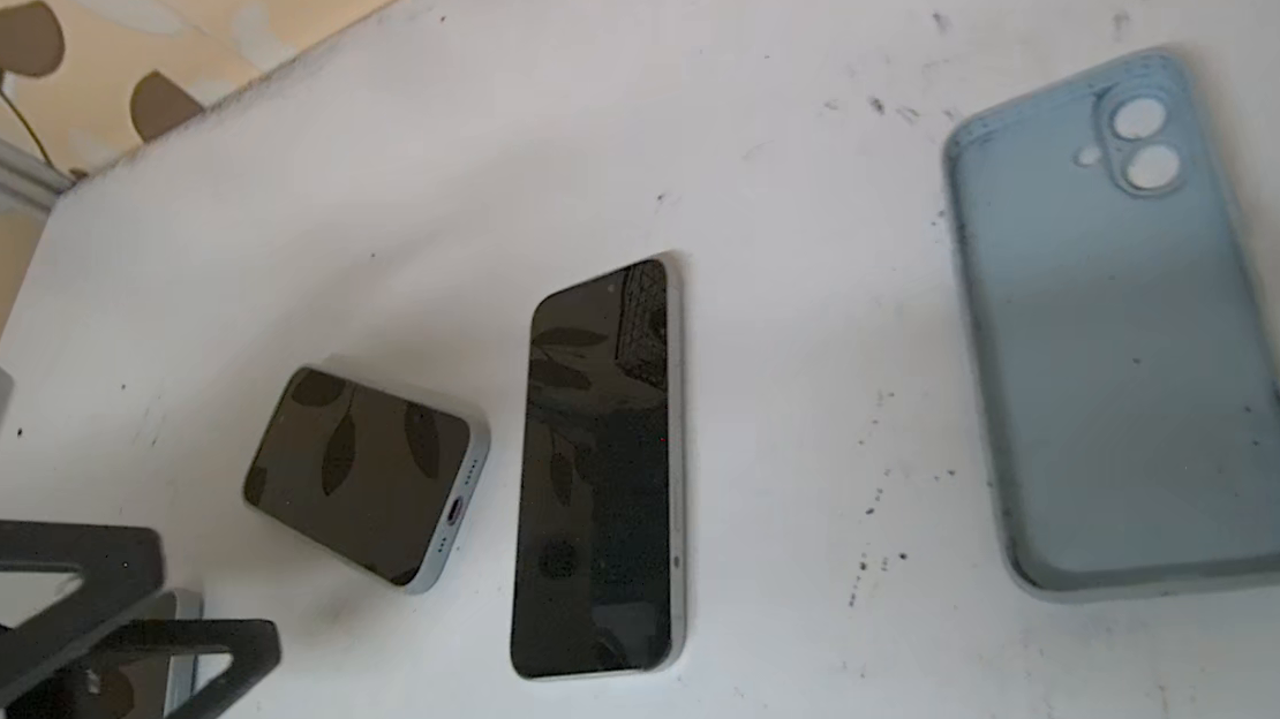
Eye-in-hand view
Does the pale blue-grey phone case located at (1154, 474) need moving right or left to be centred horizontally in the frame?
left
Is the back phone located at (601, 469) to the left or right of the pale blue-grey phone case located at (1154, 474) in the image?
left
